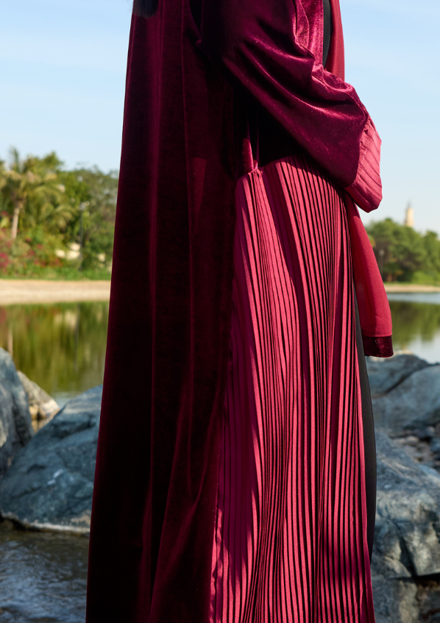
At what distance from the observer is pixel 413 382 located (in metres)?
8.85

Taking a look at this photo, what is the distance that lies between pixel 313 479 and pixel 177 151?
661 mm

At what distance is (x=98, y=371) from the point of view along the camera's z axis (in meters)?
11.7

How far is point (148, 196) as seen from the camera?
186 centimetres

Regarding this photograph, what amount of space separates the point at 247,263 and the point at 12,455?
198 inches

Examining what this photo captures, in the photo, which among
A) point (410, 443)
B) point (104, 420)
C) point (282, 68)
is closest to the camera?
point (282, 68)

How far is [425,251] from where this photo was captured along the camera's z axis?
245 ft

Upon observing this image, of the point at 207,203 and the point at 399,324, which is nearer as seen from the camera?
the point at 207,203

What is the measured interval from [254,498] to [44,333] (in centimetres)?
1572

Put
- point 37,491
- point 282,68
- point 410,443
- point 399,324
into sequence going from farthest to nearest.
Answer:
point 399,324, point 410,443, point 37,491, point 282,68

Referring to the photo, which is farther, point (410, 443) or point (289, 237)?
point (410, 443)

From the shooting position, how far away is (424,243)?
7736cm

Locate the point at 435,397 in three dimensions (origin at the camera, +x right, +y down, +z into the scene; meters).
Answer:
(1.97, 0.78, 8.40)

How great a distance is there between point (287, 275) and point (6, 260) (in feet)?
130

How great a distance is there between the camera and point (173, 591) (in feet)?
5.20

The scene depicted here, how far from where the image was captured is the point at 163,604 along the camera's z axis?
5.20 ft

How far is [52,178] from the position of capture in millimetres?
47619

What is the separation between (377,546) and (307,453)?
2060 mm

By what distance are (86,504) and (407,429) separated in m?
3.57

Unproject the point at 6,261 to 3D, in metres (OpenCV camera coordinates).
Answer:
(-9.18, -2.15, 40.04)

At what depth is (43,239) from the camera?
46383mm

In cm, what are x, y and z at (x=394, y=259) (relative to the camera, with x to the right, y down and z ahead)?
(1317, -393, 6961)

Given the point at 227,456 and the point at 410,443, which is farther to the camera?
the point at 410,443
